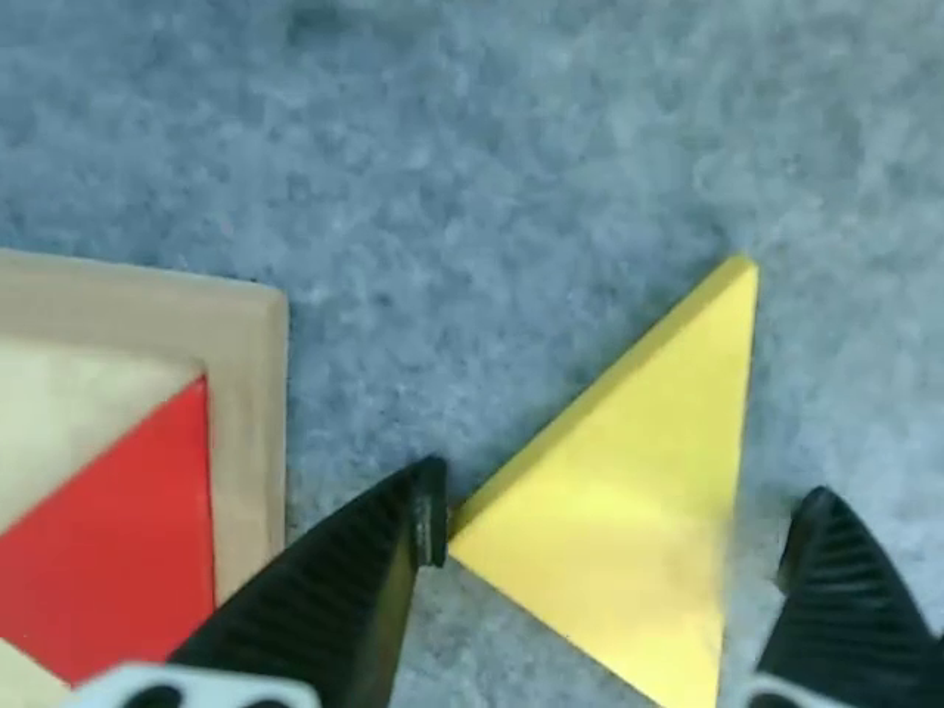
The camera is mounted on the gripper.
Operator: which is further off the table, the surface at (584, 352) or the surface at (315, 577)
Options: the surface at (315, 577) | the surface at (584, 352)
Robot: the surface at (315, 577)
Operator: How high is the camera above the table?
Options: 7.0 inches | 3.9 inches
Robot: 3.9 inches
